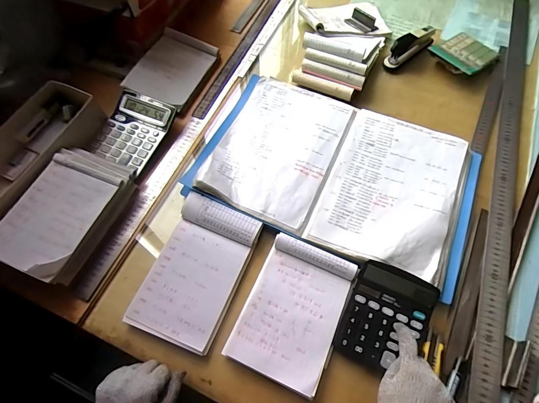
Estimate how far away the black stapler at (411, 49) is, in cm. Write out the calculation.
Edges: (383, 66), (436, 28)
Real size ≈ 14.5 cm
Size in pixels = √((436 - 383)² + (66 - 28)²) = 65 px
Focal length ≈ 320 px
Distance = focal length × real size / size in pixels = 320 × 14.5 / 65 = 71.4 cm
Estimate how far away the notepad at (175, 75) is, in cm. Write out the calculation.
Edges: (120, 84), (218, 49)
Real size ≈ 23.0 cm
Size in pixels = √((218 - 120)² + (84 - 49)²) = 104 px
Distance = focal length × real size / size in pixels = 320 × 23.0 / 104 = 70.8 cm
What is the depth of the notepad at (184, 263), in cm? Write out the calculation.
Edges: (223, 205), (163, 339)
Real size ≈ 23.7 cm
Size in pixels = √((223 - 163)² + (339 - 205)²) = 147 px
Distance = focal length × real size / size in pixels = 320 × 23.7 / 147 = 51.6 cm
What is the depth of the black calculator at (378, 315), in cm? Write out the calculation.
Edges: (405, 271), (368, 368)
Real size ≈ 15.3 cm
Size in pixels = √((405 - 368)² + (368 - 271)²) = 104 px
Distance = focal length × real size / size in pixels = 320 × 15.3 / 104 = 47.1 cm
